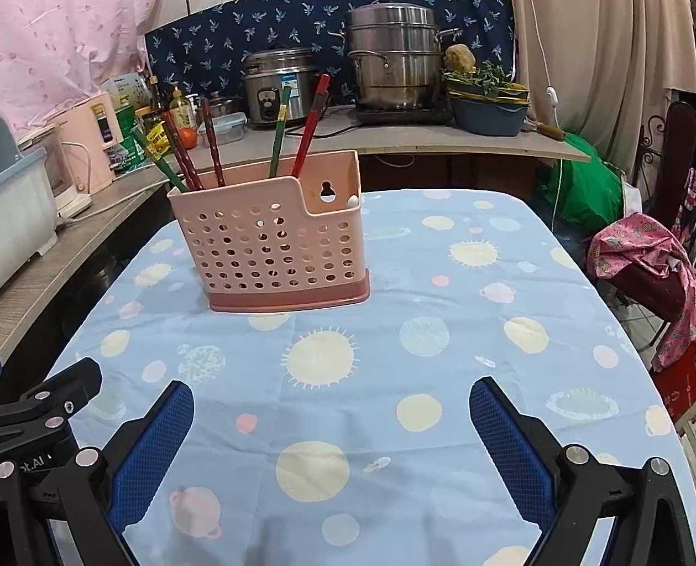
Input: If I'm looking through this camera, how far away is point (238,314)?
(A) 27.1 inches
(B) 7.6 inches
(C) 14.4 inches
Output: (C)
Input: Can you tell how far point (134,545) is from the camera?
(A) 6.4 inches
(B) 10.5 inches
(C) 17.3 inches
Output: (A)
Input: For this image, determine the depth of point (545,312).
(A) 12.5 inches
(B) 8.5 inches
Output: (A)
